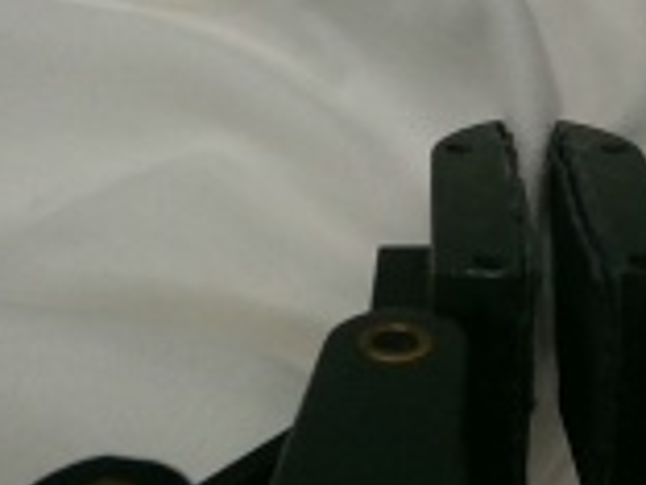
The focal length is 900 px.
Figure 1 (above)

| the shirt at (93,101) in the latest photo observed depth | 13.2 cm |
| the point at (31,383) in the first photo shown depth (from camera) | 10.2 cm |
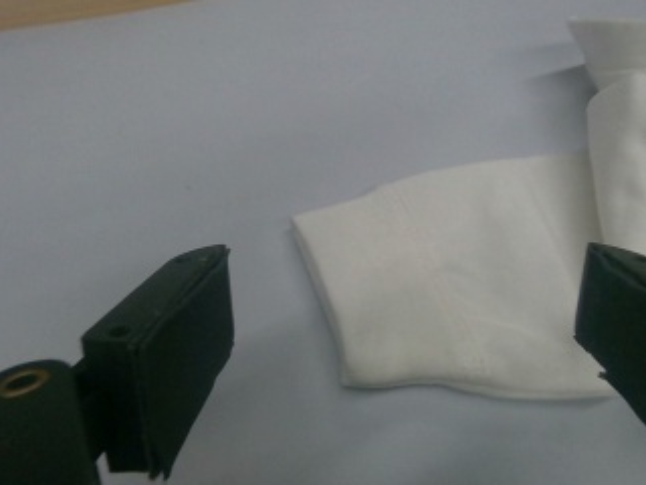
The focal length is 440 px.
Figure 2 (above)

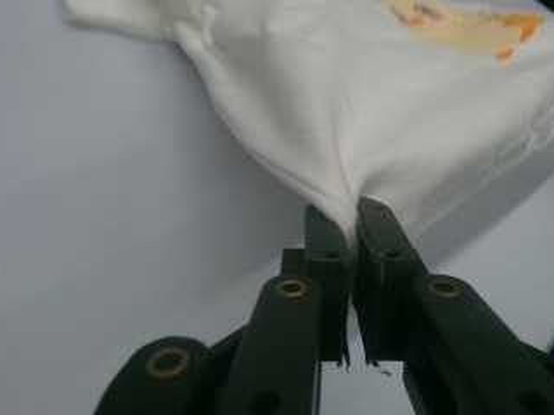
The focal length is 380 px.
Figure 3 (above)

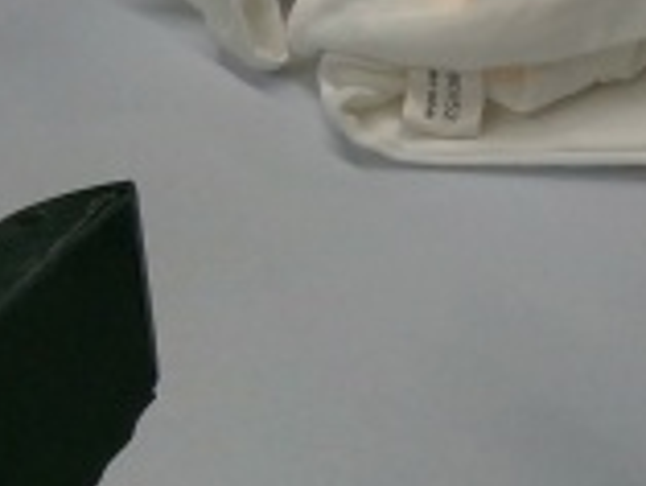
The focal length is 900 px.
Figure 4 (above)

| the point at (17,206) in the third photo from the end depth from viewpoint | 14.7 cm |
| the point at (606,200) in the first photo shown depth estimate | 8.2 cm |
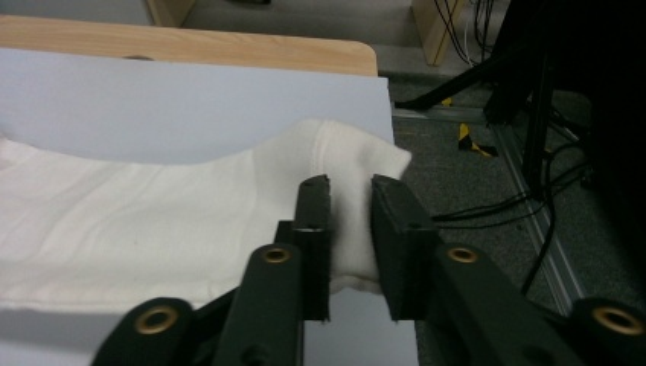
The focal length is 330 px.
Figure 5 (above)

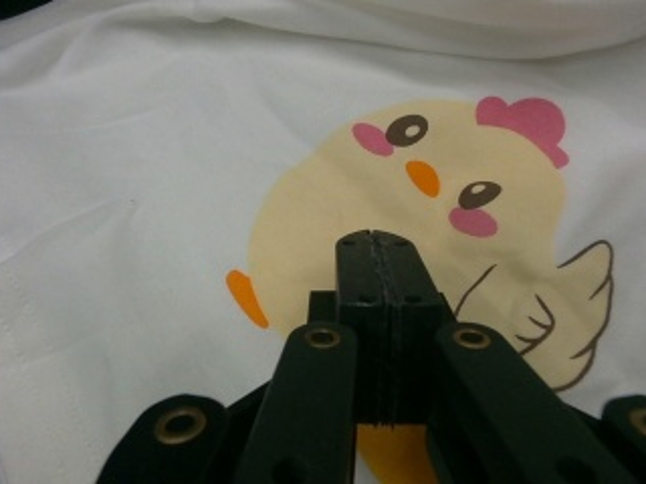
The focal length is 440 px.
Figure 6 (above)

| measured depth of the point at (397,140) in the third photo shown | 13.1 cm |
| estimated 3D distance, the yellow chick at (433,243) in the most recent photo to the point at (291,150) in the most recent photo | 5.4 cm |
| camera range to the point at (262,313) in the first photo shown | 10.9 cm |
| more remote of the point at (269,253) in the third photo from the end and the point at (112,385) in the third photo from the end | the point at (269,253) in the third photo from the end |
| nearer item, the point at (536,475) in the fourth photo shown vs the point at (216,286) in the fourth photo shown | the point at (536,475) in the fourth photo shown |
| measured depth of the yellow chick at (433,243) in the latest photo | 11.7 cm |
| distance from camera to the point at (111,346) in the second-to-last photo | 5.2 cm |
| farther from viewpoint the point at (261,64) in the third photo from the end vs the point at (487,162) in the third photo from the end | the point at (261,64) in the third photo from the end |
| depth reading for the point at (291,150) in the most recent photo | 13.9 cm |
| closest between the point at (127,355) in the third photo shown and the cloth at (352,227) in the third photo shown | the cloth at (352,227) in the third photo shown |
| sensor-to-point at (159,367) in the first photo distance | 9.9 cm |
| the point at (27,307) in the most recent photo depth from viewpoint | 11.5 cm |
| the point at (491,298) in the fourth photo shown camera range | 19.5 cm |
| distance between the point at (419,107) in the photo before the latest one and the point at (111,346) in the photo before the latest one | 123.8 cm |
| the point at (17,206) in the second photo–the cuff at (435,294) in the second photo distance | 13.6 cm |
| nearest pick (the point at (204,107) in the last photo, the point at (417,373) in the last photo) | the point at (417,373) in the last photo |
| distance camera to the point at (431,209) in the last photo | 12.3 cm |
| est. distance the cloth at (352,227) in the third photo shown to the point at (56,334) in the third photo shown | 12.2 cm |
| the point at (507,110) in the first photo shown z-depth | 10.3 cm |
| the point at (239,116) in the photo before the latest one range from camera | 26.5 cm |
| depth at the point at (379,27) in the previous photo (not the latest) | 155.2 cm |
